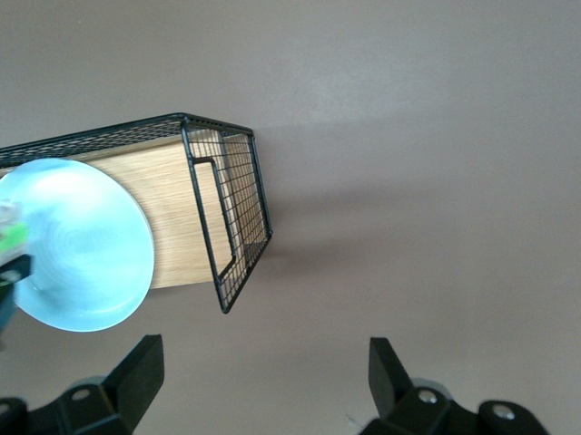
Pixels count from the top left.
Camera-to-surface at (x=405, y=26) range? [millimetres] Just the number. 442
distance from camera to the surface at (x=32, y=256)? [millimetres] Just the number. 372
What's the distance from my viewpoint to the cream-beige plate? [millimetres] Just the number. cream-beige plate not visible
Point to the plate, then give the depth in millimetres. (x=86, y=249), 373 mm
